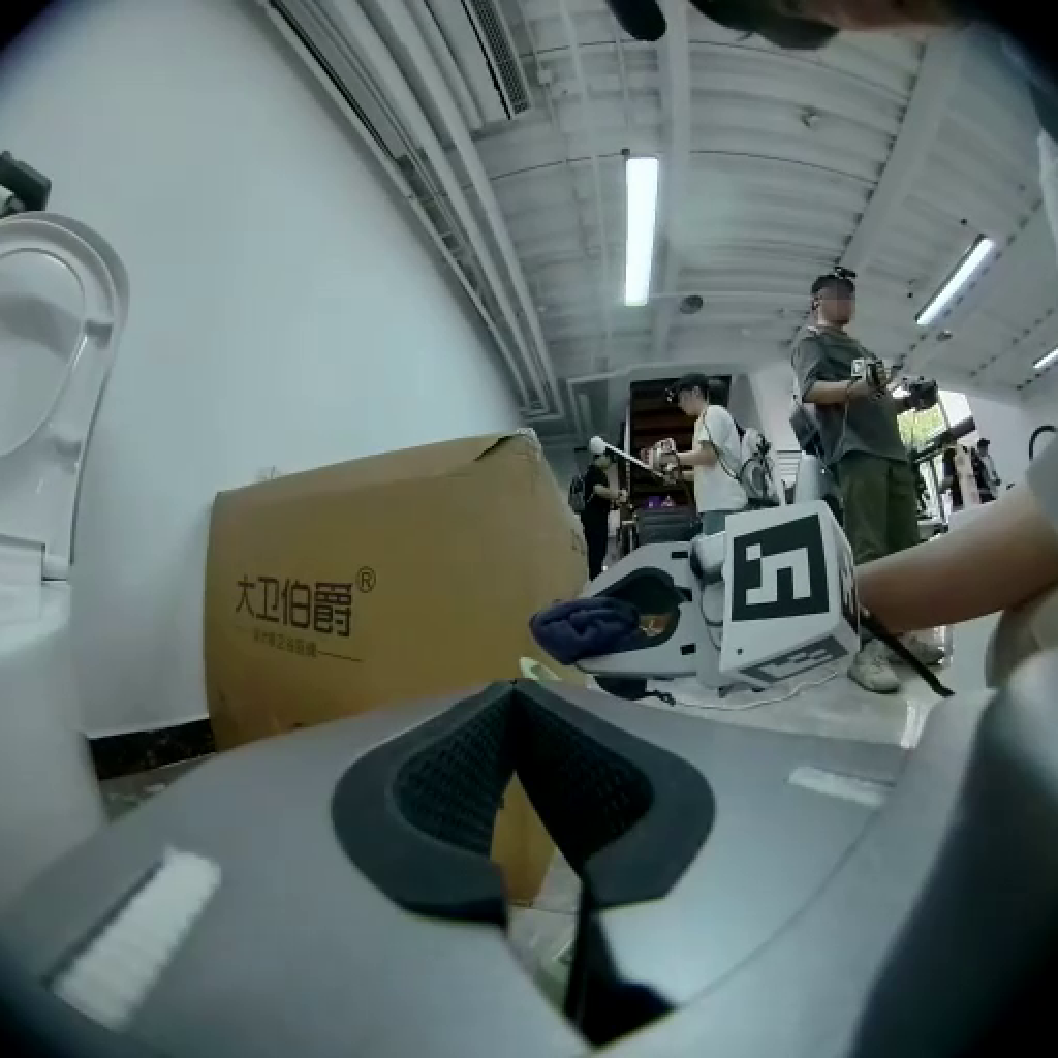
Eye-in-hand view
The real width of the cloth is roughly 4.4cm.
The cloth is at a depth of 22.4cm.
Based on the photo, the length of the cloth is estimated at 8.4cm.
